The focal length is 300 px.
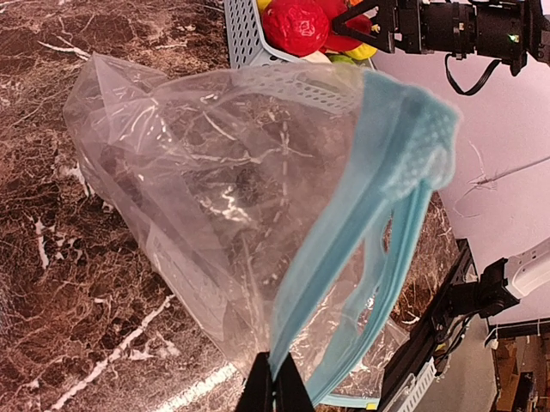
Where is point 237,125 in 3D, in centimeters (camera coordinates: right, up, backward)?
(-3.3, 9.0, -31.8)

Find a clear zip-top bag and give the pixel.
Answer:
[215, 197]

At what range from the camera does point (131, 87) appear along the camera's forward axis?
0.266 metres

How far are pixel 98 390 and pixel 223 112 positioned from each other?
0.298 metres

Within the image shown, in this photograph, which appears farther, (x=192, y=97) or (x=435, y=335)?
(x=435, y=335)

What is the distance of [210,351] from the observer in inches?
9.42

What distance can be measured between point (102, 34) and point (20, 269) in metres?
0.260

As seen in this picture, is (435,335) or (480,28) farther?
(435,335)

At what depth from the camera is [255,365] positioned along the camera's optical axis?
81mm

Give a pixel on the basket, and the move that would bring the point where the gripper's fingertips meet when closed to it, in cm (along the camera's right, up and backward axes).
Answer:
(245,34), offset (-2.9, 25.7, -21.5)

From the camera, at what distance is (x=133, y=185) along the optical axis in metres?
0.245

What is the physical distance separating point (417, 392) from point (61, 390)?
1.604 ft

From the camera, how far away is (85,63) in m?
0.241

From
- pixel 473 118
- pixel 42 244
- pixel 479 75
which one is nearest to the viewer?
pixel 42 244

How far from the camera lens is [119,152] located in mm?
245

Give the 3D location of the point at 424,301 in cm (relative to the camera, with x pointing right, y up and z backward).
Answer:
(27.1, -16.4, -44.5)

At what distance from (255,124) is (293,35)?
111mm

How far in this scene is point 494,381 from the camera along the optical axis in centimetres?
59.1

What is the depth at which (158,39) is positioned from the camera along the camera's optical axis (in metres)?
0.298
